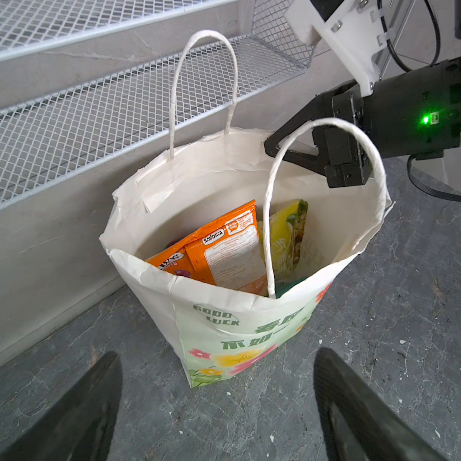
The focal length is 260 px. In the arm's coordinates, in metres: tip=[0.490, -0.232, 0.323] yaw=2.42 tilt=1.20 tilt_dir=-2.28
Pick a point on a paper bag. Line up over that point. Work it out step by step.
Paper bag: at (242, 332)
Going straight down, the gripper lands at: (225, 438)
Offset right in the picture ≈ 0.016 m
Offset up in the picture ≈ 0.045 m
Picture right, in the arm's axes = (cos(yaw), sin(yaw)) = (cos(2.42), sin(2.42)) = (-0.751, 0.661)
Picture up, in the arm's axes = (-sin(yaw), cos(yaw)) = (-0.661, -0.751)
Move = offset right × picture right + offset up × picture up = 0.016 × (-0.751, 0.661) + 0.045 × (-0.661, -0.751) = (-0.042, -0.023) m
Target = tip + move = (0.490, -0.232) + (-0.042, -0.023) = (0.448, -0.255) m
Length of the move = √((-0.042)² + (-0.023)²) = 0.048 m
Already lined up (within 0.02 m)? 0.048 ≥ 0.02, so no
